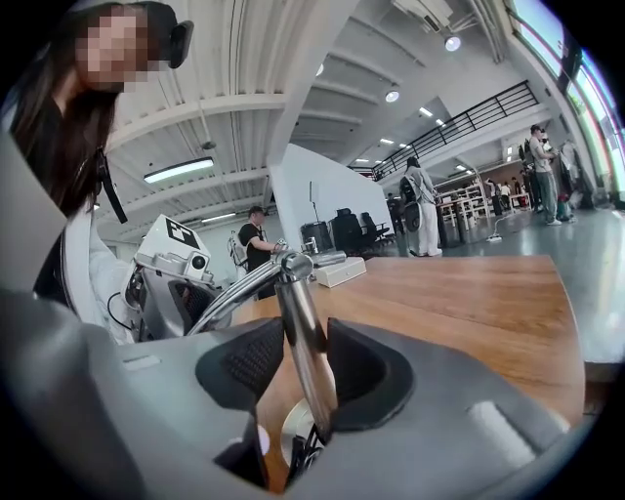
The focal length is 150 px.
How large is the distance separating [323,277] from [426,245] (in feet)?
6.970

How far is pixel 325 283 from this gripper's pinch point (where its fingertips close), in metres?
0.652

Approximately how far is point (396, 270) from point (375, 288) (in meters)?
0.215

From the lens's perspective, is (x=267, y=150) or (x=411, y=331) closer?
(x=411, y=331)

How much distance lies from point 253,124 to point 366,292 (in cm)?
263.5

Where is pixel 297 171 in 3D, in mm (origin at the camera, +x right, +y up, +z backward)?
(-299, 1859, -3410)

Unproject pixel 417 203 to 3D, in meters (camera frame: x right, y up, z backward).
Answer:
(1.615, 0.642, -1.873)

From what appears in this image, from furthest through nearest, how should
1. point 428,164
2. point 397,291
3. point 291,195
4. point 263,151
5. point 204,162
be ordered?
point 428,164 → point 291,195 → point 263,151 → point 204,162 → point 397,291

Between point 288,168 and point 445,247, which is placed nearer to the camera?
point 445,247

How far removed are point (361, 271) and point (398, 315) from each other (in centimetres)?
43.2

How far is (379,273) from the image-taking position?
2.324 ft

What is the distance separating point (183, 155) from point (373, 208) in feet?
16.992

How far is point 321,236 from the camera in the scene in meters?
3.318

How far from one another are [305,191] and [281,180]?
2.486 feet

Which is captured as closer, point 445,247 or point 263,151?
point 445,247

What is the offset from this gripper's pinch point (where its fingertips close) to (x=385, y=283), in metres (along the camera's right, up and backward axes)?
(0.330, -0.106, -0.472)

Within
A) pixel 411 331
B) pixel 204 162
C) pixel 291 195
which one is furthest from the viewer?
pixel 291 195

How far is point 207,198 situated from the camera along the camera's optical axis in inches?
148.75

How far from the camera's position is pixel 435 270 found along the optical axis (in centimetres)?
51.3

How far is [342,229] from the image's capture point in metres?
3.149

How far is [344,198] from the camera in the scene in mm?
4108

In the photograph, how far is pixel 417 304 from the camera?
365mm

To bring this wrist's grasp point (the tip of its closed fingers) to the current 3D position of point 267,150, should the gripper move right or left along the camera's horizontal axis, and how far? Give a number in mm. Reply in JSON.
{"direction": "left", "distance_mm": 835}

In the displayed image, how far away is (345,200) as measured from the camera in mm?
4123

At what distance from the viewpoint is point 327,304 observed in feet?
1.835

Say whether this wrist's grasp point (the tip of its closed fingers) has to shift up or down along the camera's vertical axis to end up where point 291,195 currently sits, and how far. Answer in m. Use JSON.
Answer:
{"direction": "up", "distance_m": 1.205}

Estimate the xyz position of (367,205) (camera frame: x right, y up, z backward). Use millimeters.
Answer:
(1909, 1344, -4558)
